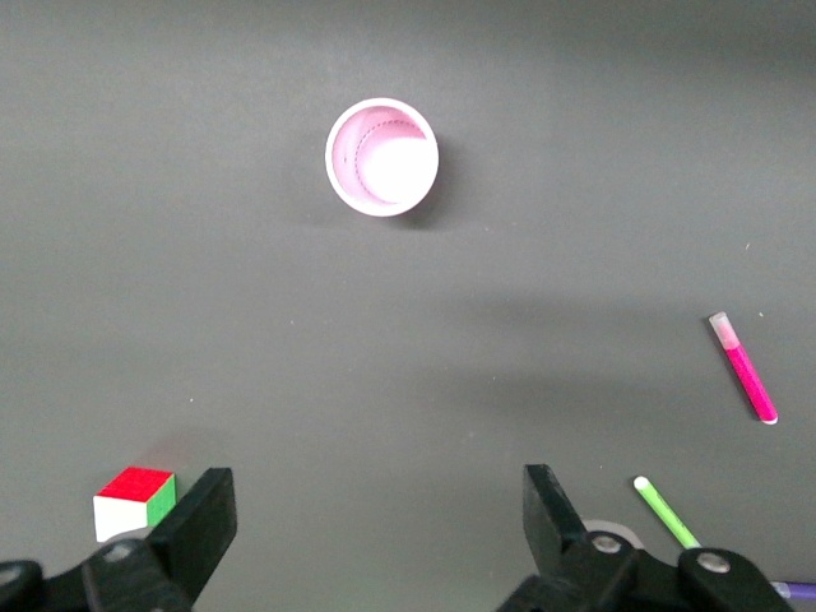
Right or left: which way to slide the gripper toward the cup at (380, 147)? left
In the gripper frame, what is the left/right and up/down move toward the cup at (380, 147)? left by 2.1cm, up by 19.3cm
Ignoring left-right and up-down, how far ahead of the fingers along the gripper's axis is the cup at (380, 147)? 33.3cm
